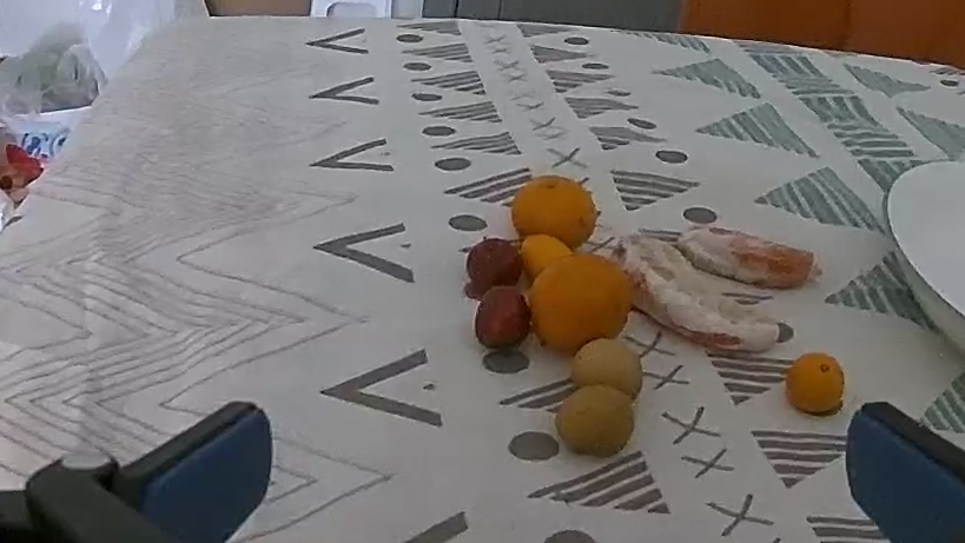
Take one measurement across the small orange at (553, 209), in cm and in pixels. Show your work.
Actual span ≈ 4.0 cm
Opposite edges: (512, 201), (595, 218)
Span in pixels = √((595 − 512)² + (218 − 201)²) = 85 px
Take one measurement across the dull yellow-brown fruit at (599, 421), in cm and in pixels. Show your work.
Actual span ≈ 2.8 cm
Opposite edges: (556, 421), (633, 421)
Span in pixels = 633 − 556 = 77 px
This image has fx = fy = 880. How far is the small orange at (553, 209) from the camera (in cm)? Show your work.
Depth = focal length × actual span ÷ span in pixels = 880 × 4.0 ÷ 85 = 41.4 cm
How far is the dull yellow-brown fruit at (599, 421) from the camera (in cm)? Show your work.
Depth = focal length × actual span ÷ span in pixels = 880 × 2.8 ÷ 77 = 32.0 cm
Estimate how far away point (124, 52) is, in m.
1.55
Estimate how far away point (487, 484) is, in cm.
29.4
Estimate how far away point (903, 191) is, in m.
0.45
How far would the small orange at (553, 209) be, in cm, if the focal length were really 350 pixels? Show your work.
Depth = focal length × actual span ÷ span in pixels = 350 × 4.0 ÷ 85 = 16.5 cm
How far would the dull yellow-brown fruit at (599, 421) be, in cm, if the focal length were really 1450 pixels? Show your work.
Depth = focal length × actual span ÷ span in pixels = 1450 × 2.8 ÷ 77 = 52.7 cm
